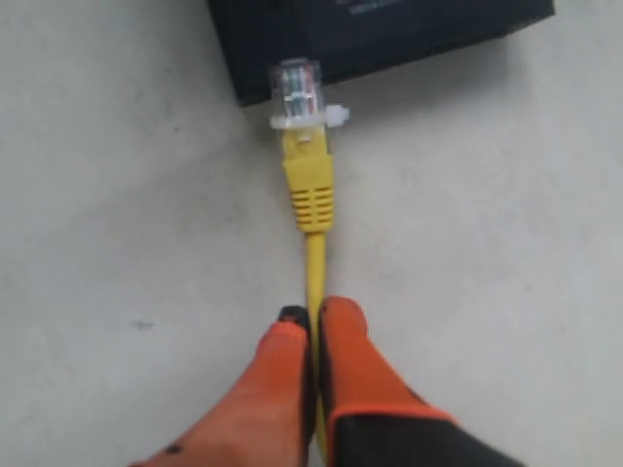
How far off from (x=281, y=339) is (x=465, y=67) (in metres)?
0.10

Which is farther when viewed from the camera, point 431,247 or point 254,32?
point 431,247

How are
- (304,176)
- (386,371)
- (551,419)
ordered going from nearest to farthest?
(386,371) → (304,176) → (551,419)

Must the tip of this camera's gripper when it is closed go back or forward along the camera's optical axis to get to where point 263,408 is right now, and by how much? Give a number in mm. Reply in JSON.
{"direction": "back", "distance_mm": 46}

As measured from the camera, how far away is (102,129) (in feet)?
0.43

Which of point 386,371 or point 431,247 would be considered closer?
point 386,371

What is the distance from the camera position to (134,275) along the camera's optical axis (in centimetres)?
13.6

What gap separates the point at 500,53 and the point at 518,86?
0.44 inches

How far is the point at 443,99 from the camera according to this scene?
143 millimetres

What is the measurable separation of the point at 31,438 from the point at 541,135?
17.4 centimetres

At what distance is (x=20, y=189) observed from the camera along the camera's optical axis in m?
0.13

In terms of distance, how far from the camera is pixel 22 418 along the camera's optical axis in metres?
0.14

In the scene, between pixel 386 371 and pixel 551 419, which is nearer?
pixel 386 371

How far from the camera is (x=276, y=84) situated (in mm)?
109

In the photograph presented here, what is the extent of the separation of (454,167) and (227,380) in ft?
0.30

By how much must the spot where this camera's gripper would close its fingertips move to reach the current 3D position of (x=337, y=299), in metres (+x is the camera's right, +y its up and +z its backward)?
(0.005, 0.012, -0.001)

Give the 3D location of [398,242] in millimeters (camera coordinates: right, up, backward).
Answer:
(27, -9, -145)

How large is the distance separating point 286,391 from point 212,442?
1.7 cm

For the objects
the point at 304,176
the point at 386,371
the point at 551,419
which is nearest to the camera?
the point at 386,371

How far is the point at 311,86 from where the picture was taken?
0.356 feet

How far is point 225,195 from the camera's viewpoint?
0.448ft

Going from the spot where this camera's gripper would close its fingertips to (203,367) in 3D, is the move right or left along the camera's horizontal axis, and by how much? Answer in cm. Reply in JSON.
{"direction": "left", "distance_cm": 3.3}

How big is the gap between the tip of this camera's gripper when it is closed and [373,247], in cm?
3.8

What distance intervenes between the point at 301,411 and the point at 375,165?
0.08 m

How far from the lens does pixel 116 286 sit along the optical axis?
13.5 centimetres

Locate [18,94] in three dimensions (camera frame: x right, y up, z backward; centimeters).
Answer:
(-7.7, 3.1, -12.7)

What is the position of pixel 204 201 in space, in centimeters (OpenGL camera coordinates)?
(-3.0, 0.3, -13.6)
